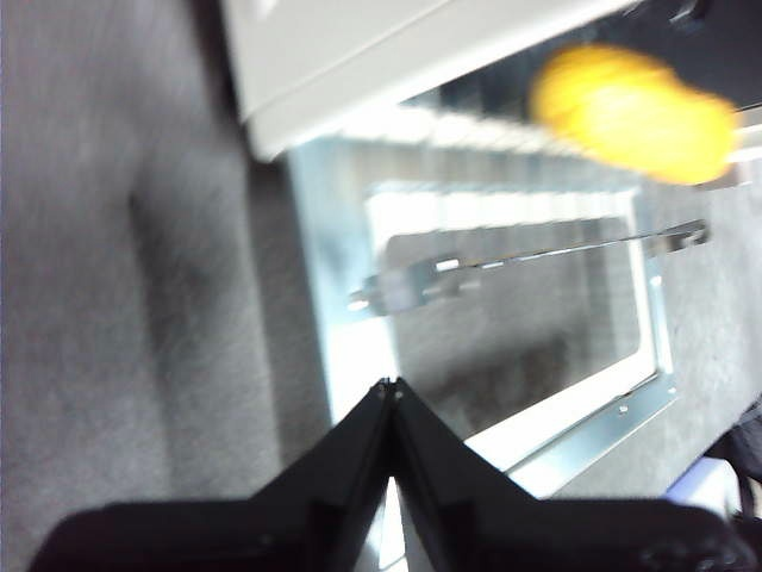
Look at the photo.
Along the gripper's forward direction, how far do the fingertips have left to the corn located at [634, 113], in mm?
Looking down the gripper's axis, the fingertips are behind the corn located at [634, 113] by 149 mm.
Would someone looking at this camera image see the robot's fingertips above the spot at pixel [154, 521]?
Yes.
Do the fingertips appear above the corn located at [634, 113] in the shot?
No.
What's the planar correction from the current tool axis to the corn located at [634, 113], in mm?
Relative to where the gripper currently aims, the corn located at [634, 113] lies 108 mm right and 58 mm up.
